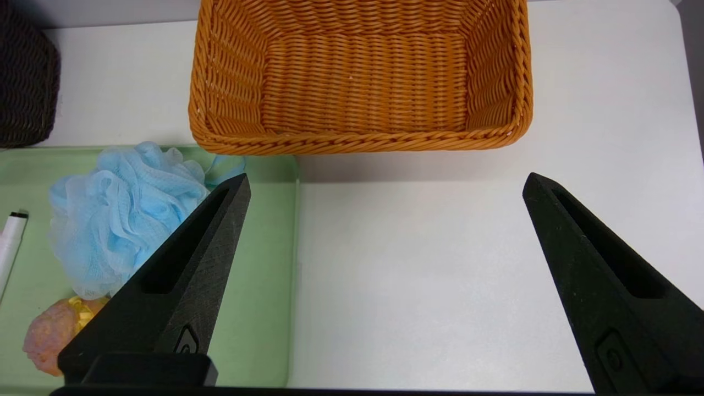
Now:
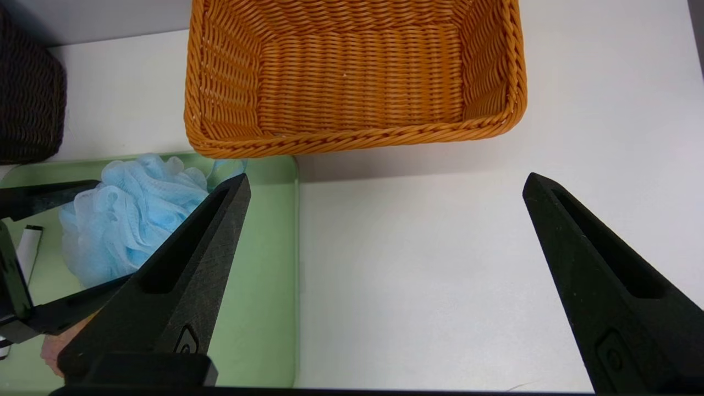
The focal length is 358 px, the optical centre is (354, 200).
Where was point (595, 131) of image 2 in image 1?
[591, 147]
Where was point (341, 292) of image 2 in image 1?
[338, 294]
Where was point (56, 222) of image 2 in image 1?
[45, 205]
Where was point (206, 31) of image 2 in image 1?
[214, 24]
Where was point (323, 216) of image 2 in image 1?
[323, 217]
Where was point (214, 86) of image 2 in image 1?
[219, 80]
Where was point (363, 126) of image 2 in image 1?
[367, 129]
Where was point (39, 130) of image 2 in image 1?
[31, 114]
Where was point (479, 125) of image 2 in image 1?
[486, 136]
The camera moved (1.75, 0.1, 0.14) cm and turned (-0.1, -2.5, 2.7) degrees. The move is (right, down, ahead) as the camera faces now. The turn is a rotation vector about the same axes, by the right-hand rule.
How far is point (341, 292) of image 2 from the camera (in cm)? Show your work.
Same point in image 1: (338, 294)
Lens distortion: small
With the camera's turn undone = (338, 294) rotated by (0.1, 2.5, -2.7) degrees = (358, 294)
Shift in x = 358 - 341 = 17 px
Pixels from centre = 358 - 354 = 4 px
Depth = (focal length * move right - pixels from centre * move ahead) / shift = (358 * 1.75 - 4 * 0.14) / 17 = (626.5 - 0.56) / 17 = 625.94 / 17 = 36.8 cm
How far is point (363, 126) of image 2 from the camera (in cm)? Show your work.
Same point in image 1: (367, 129)
Lens distortion: small
With the camera's turn undone = (367, 129) rotated by (0.1, 2.5, -2.7) degrees = (379, 127)
Shift in x = 379 - 363 = 16 px
Pixels from centre = 379 - 354 = 25 px
Depth = (focal length * move right - pixels from centre * move ahead) / shift = (358 * 1.75 - 25 * 0.14) / 16 = (626.5 - 3.5) / 16 = 623 / 16 = 38.9 cm
